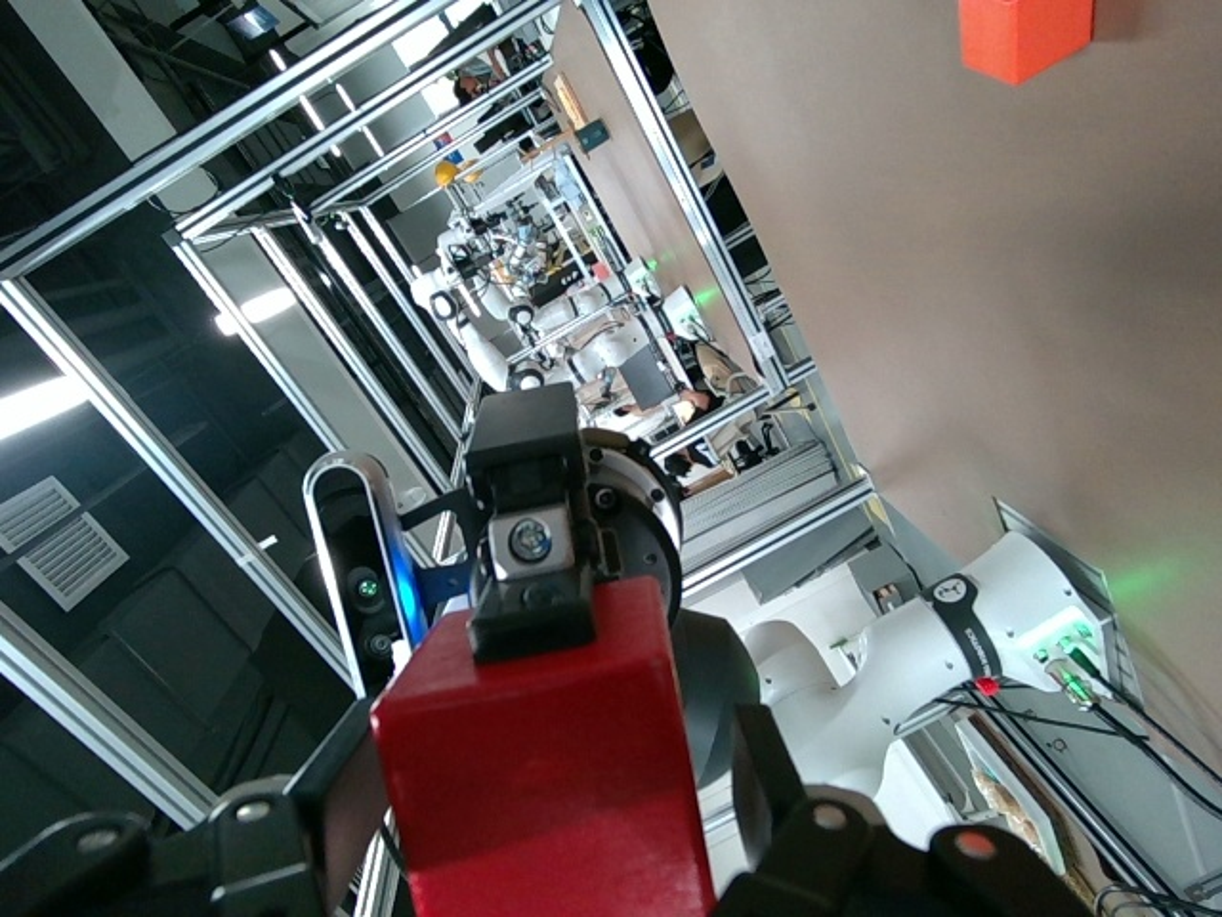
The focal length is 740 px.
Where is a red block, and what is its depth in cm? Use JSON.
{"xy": [541, 784], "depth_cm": 13.4}
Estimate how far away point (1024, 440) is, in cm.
77.8
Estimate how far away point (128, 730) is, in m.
0.979
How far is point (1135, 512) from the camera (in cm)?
64.7
